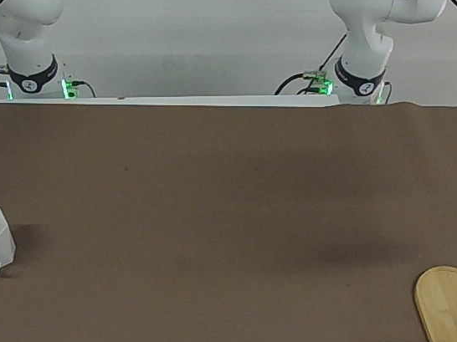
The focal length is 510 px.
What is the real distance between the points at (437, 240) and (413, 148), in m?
0.242
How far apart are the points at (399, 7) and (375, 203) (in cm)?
43.2
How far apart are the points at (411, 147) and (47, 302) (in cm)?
85.2
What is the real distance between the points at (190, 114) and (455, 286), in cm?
67.2
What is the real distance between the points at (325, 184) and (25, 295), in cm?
65.2
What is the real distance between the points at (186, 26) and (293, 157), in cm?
84.0
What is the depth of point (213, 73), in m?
1.958
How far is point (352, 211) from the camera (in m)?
1.070
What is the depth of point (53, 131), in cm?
118.8
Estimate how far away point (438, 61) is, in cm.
194.2
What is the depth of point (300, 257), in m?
1.008
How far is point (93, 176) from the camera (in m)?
1.113
